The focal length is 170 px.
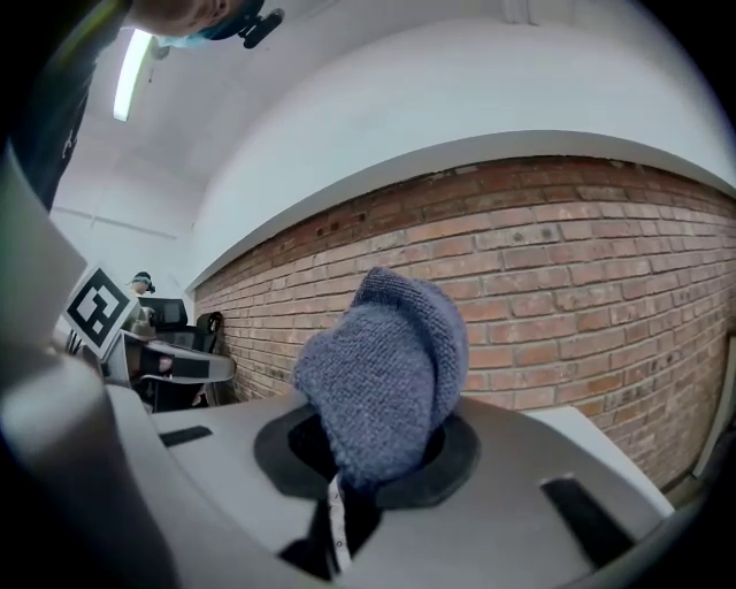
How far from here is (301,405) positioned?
0.07 meters

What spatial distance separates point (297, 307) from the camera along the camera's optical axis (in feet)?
2.21

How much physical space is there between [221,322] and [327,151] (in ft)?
4.43

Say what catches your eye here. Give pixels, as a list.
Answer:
- blue-grey knitted cloth (385, 368)

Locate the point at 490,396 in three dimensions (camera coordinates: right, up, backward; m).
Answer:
(0.297, -0.255, -0.348)

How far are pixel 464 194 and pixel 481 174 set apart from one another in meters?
0.10

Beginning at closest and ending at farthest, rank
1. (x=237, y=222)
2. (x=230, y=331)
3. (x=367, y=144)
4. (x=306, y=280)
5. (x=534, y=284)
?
(x=534, y=284)
(x=367, y=144)
(x=306, y=280)
(x=237, y=222)
(x=230, y=331)

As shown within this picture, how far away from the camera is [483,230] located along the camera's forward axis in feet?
1.31

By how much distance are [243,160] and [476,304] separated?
1.80 m

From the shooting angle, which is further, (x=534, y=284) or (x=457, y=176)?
(x=457, y=176)

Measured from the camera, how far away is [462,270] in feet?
1.37

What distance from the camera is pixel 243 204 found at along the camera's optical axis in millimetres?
791

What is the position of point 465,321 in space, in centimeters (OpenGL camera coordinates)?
(23.4, -6.8, -40.2)

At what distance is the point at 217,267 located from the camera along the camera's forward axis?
104.6cm

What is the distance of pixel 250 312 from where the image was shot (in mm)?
860

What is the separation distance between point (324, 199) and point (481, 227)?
1.622 ft

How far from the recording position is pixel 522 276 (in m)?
0.35

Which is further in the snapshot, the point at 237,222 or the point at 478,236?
the point at 237,222
